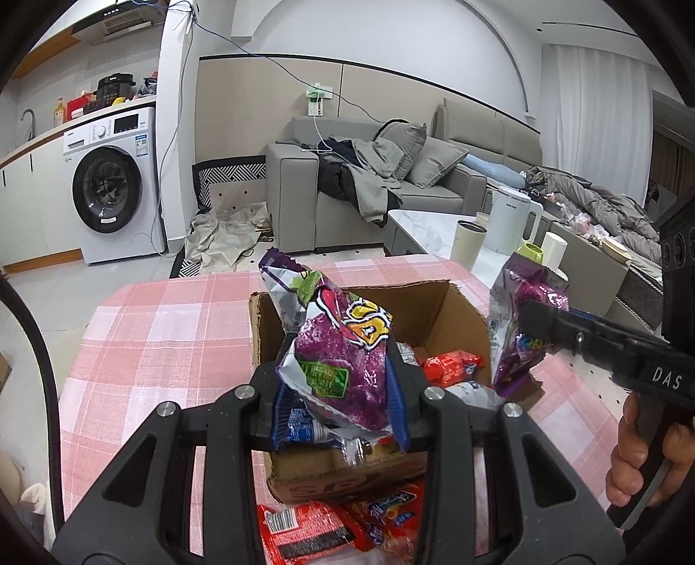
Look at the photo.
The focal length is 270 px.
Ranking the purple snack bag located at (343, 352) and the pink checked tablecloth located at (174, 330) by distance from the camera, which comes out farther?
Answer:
The pink checked tablecloth.
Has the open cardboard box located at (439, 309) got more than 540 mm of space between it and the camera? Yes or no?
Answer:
No.
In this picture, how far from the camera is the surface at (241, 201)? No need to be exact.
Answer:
2387 mm.
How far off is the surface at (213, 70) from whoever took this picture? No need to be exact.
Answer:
1647 mm.
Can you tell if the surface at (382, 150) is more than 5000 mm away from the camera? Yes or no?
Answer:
No.
